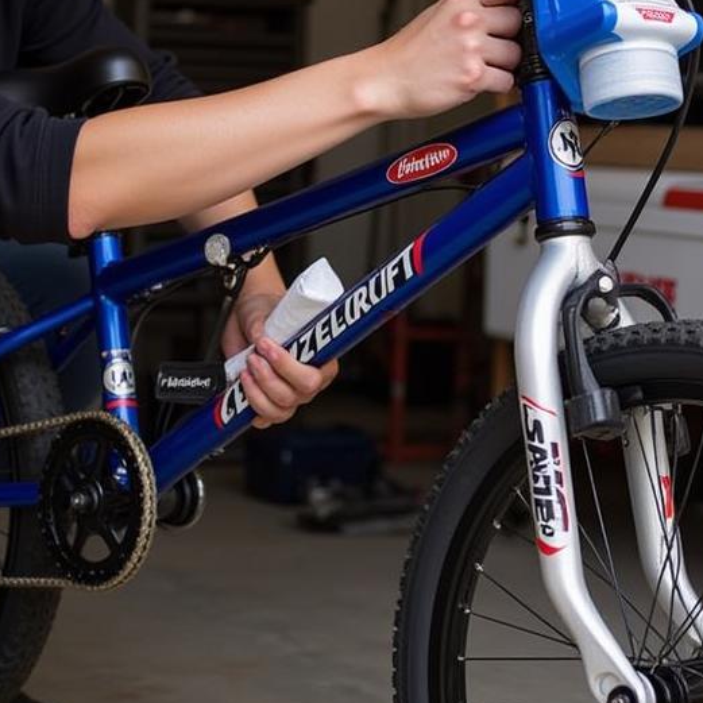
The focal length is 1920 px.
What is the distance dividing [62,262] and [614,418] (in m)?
0.92

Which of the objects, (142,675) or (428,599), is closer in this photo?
(428,599)

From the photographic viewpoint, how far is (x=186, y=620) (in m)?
3.02

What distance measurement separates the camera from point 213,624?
301 cm

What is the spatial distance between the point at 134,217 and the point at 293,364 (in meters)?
0.21

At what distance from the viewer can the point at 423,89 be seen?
1516 mm

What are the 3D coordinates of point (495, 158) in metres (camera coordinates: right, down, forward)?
(0.12, -0.16, 1.61)

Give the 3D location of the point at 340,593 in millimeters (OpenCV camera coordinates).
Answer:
(-19, 408, 3268)

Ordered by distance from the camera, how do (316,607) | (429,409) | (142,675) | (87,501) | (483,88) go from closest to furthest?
1. (483,88)
2. (87,501)
3. (142,675)
4. (316,607)
5. (429,409)

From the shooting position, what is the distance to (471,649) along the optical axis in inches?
113

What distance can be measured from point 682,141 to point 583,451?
202cm

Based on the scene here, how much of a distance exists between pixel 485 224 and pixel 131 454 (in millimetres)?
482

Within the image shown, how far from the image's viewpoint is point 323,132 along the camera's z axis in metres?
1.57

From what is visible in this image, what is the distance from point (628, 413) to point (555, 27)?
0.32 m

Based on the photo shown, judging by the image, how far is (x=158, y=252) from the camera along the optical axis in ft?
6.24

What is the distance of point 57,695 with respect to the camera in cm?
255

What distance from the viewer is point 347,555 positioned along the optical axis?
11.8 feet

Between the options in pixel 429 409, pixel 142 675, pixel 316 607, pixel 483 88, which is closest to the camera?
pixel 483 88

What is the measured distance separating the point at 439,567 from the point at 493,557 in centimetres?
181

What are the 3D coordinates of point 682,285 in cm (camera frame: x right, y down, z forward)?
(56, -11, 327)

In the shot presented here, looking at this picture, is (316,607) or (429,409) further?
(429,409)

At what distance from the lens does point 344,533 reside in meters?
3.77
